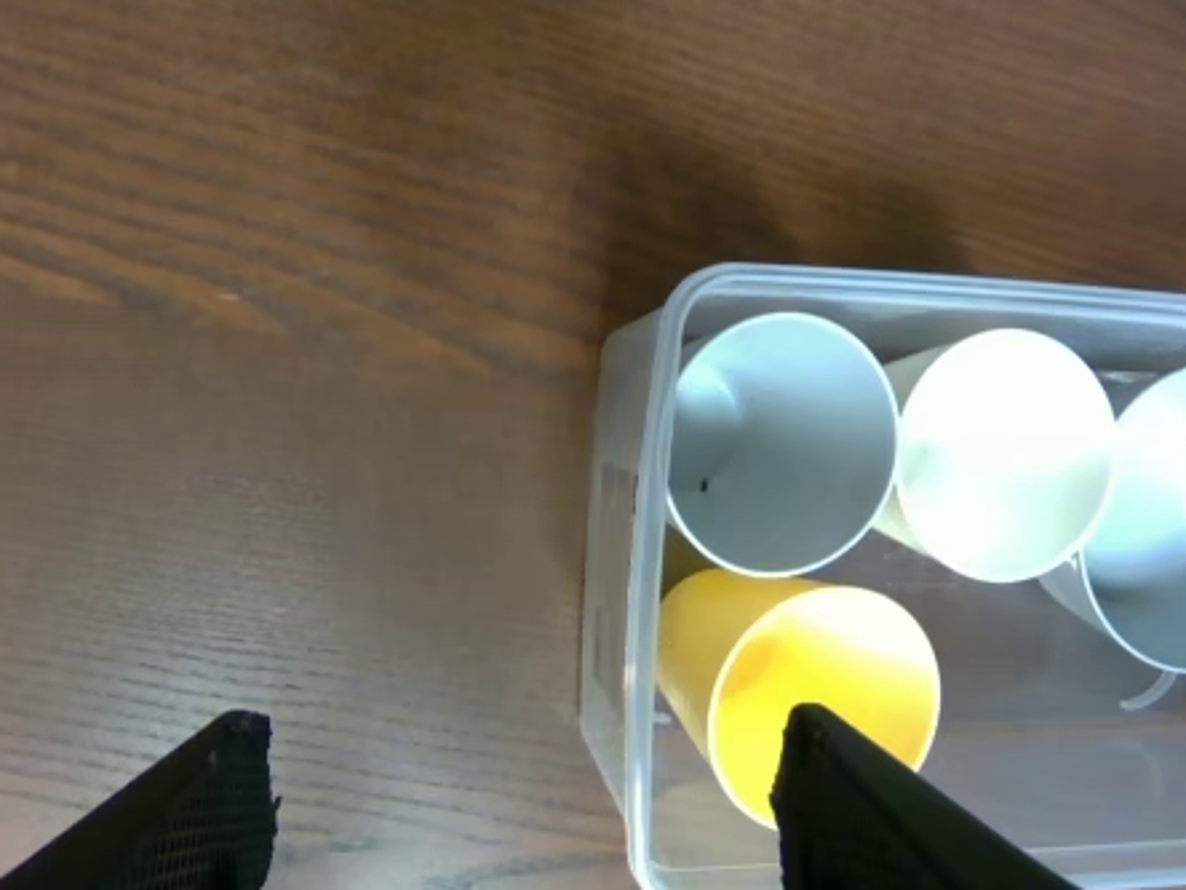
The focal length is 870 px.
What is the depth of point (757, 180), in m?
0.34
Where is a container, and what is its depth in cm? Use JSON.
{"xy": [1168, 787], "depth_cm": 36.0}
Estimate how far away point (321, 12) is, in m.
0.31
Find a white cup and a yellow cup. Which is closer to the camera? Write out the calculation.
White cup: pixel (1008, 426), depth ≈ 28.1 cm
Yellow cup: pixel (794, 653), depth ≈ 31.7 cm
Compare the depths: 28.1 < 31.7
Closer to the camera: white cup
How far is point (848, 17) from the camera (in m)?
0.34
